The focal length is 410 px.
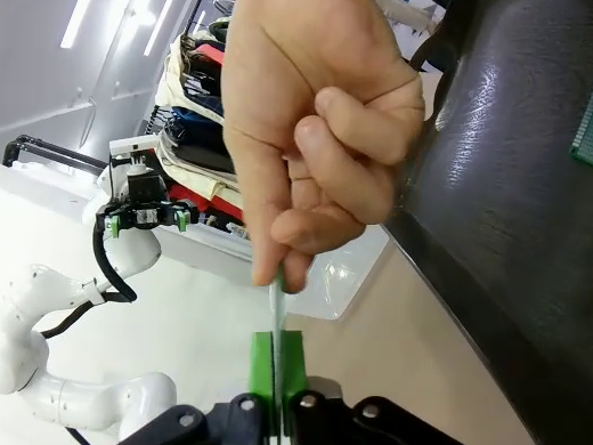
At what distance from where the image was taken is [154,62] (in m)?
5.444

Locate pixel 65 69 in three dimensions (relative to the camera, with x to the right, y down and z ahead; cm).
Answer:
(-184.8, -127.3, 280.9)

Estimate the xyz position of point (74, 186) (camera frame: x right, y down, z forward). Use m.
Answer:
(-1.167, -0.201, 1.951)

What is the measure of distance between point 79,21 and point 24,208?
187.5 cm

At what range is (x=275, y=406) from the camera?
11.6 cm

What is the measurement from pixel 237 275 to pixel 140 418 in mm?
1202

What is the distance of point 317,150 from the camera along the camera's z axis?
0.556 feet

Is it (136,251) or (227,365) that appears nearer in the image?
(136,251)

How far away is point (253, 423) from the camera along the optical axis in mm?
99

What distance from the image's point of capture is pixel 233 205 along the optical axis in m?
1.913

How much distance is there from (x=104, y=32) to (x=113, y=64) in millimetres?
672

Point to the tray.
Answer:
[510,220]

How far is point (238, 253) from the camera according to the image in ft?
6.907

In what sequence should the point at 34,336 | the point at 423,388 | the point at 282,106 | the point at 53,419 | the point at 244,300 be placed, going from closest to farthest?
the point at 282,106 → the point at 423,388 → the point at 53,419 → the point at 34,336 → the point at 244,300

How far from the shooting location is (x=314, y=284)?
0.559m

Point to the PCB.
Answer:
[276, 306]

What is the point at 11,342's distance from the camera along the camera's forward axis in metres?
0.669

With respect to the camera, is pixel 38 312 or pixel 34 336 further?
pixel 34 336

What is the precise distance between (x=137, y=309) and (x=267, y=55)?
1.885 meters
